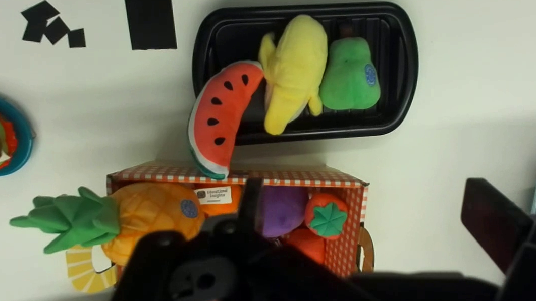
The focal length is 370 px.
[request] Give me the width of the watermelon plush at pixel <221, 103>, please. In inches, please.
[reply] About 1.9 in.
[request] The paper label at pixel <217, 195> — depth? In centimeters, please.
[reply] 41.1 cm or so.
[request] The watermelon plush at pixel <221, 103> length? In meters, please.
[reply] Looks like 0.119 m.
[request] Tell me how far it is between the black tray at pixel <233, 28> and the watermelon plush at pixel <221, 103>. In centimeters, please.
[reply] The distance is about 9.8 cm.
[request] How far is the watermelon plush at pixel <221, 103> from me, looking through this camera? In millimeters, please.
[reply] The watermelon plush at pixel <221, 103> sits about 363 mm away.
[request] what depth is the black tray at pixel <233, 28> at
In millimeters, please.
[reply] Maybe 409 mm.
